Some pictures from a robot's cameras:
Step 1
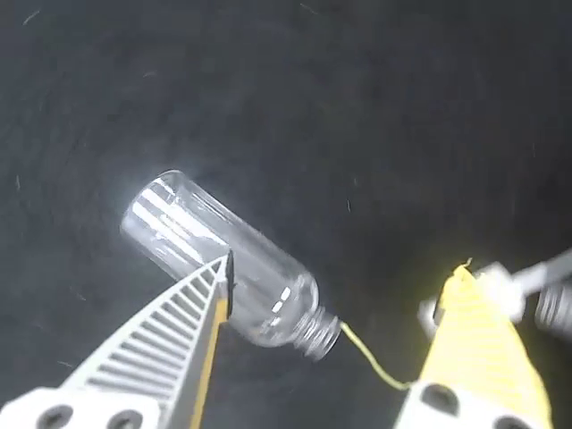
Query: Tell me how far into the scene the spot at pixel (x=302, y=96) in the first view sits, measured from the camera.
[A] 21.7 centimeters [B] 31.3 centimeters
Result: [A] 21.7 centimeters
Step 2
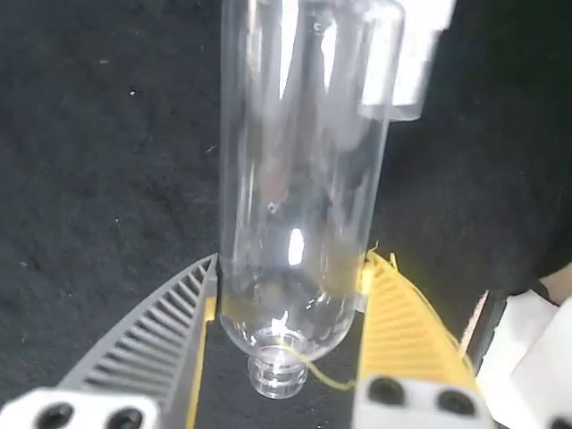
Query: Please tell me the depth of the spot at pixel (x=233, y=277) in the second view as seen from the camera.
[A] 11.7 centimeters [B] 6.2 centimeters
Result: [A] 11.7 centimeters
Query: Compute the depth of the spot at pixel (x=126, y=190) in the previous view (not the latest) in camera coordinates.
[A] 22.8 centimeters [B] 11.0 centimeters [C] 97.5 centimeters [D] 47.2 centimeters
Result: [A] 22.8 centimeters
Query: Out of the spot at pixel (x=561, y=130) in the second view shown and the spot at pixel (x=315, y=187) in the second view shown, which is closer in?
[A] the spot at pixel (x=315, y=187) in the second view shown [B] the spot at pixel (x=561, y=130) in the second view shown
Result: [A] the spot at pixel (x=315, y=187) in the second view shown
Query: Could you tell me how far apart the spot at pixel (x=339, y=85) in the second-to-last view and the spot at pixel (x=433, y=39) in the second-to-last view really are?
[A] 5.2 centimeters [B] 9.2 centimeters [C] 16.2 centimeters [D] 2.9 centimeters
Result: [A] 5.2 centimeters
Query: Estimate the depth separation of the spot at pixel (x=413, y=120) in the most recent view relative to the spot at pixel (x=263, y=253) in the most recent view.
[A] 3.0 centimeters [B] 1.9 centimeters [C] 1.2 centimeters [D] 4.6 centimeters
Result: [A] 3.0 centimeters
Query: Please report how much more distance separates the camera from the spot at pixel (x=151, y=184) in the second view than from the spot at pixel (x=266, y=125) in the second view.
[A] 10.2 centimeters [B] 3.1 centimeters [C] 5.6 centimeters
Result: [C] 5.6 centimeters
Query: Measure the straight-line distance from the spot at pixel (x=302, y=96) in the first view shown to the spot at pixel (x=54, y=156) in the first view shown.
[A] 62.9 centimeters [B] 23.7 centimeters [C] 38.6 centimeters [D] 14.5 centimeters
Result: [D] 14.5 centimeters
